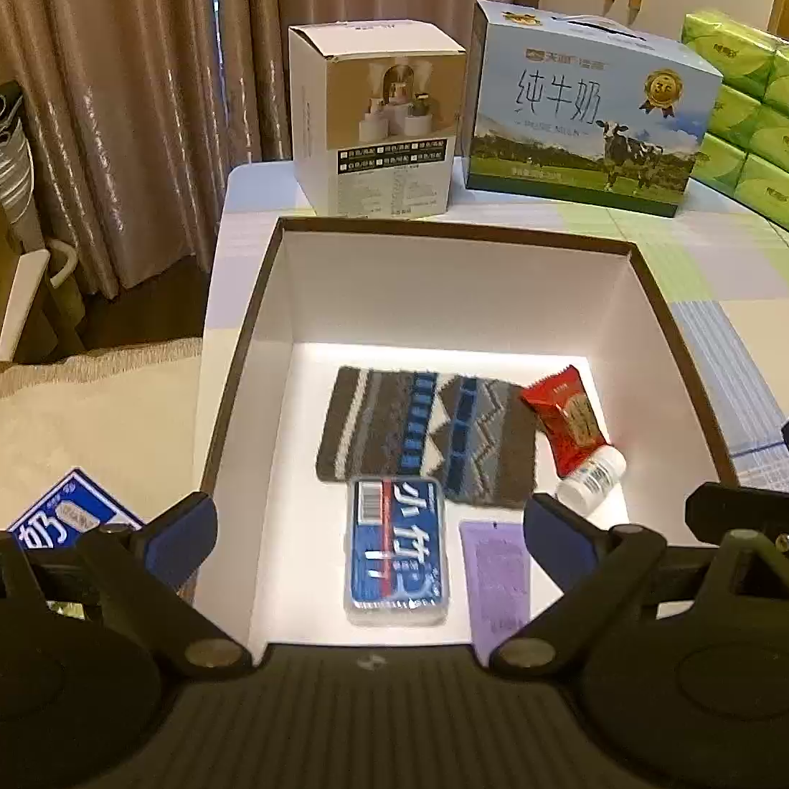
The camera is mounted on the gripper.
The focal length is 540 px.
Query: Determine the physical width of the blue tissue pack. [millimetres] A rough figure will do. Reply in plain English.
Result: Probably around 50mm.
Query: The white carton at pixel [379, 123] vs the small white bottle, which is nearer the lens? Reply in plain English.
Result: The small white bottle, by the look of it.
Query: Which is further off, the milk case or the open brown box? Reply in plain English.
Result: The milk case is the more distant one.
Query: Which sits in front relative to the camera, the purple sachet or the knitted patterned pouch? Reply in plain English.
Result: the purple sachet
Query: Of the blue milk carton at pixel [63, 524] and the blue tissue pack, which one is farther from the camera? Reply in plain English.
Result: The blue milk carton lies farther out.
